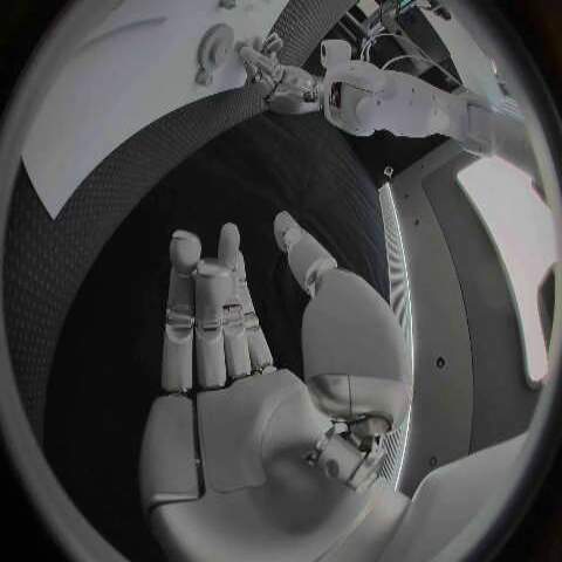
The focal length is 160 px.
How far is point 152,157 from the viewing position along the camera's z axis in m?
0.17

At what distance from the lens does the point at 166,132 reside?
0.16 m
